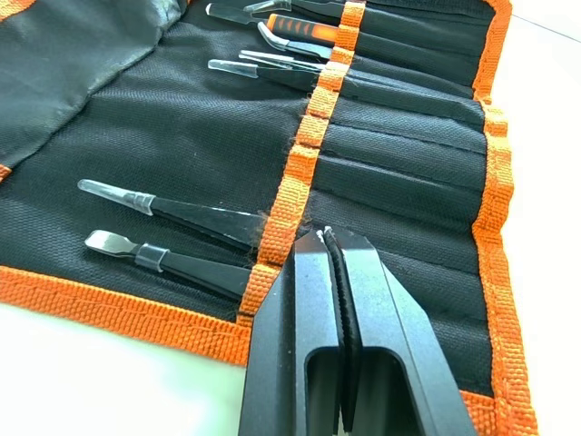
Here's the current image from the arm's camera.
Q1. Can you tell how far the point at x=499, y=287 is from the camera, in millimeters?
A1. approximately 100mm

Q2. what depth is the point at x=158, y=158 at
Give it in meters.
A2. approximately 0.119m

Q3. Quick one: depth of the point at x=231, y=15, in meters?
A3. approximately 0.171m

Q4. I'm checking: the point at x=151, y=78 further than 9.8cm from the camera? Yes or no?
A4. yes

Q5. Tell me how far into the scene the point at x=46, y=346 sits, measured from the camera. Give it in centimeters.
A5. approximately 8.7cm

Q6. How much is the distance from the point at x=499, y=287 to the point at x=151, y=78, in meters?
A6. approximately 0.146m

